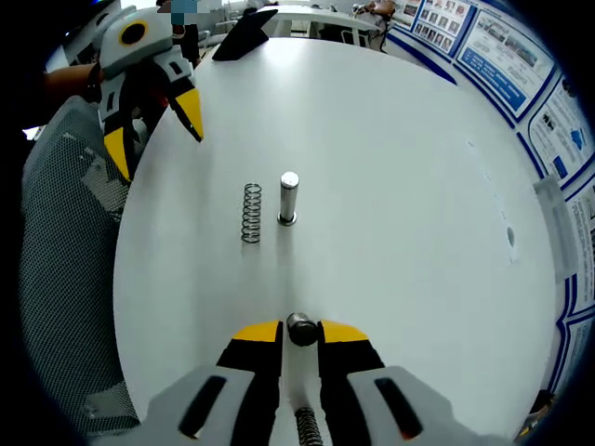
How far back from the lens is the upright pin at (300, 329)?
A: 18.2 centimeters B: 10.9 centimeters
Answer: B
How far back from the lens is the spot at (278, 212)?
A: 6.1 centimeters B: 10.2 centimeters C: 28.7 centimeters D: 17.1 centimeters
Answer: D
How far back from the lens is the spot at (261, 225)?
A: 60.0 centimeters B: 31.6 centimeters C: 8.7 centimeters D: 16.6 centimeters
Answer: D
How far back from the lens is the spot at (282, 198)?
A: 47.9 centimeters B: 91.7 centimeters C: 25.0 centimeters D: 13.1 centimeters
Answer: D
How far back from the lens is the spot at (254, 164)?
A: 11.3 centimeters B: 18.8 centimeters C: 31.3 centimeters
Answer: B
